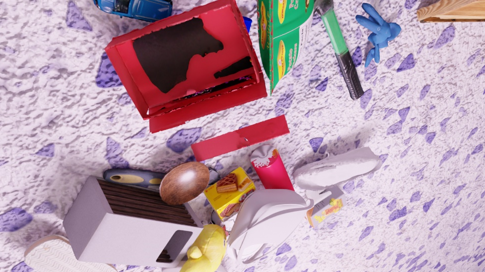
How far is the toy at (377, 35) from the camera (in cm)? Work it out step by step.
Edge pixels: (396, 23), (365, 67)
Real span across the view ≈ 11.7 cm
Span in the image = √((396 - 365)² + (67 - 23)²) = 54 px
Focal length ≈ 460 px
Distance from the camera = focal length · real span / span in the image = 460 · 11.7 / 54 = 99.7 cm
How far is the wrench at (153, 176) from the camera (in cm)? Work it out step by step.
Edge pixels: (102, 177), (218, 176)
Real span across the view ≈ 24.4 cm
Span in the image = √((218 - 102)² + (177 - 176)²) = 116 px
Distance from the camera = focal length · real span / span in the image = 460 · 24.4 / 116 = 96.8 cm
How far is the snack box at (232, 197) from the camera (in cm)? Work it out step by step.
Edge pixels: (213, 213), (254, 184)
Real span across the view ≈ 11.7 cm
Span in the image = √((254 - 213)² + (213 - 184)²) = 50 px
Distance from the camera = focal length · real span / span in the image = 460 · 11.7 / 50 = 107.6 cm
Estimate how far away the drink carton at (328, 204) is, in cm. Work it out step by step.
Edge pixels: (342, 191), (309, 224)
Real span across the view ≈ 13.6 cm
Span in the image = √((342 - 309)² + (224 - 191)²) = 47 px
Distance from the camera = focal length · real span / span in the image = 460 · 13.6 / 47 = 133.1 cm
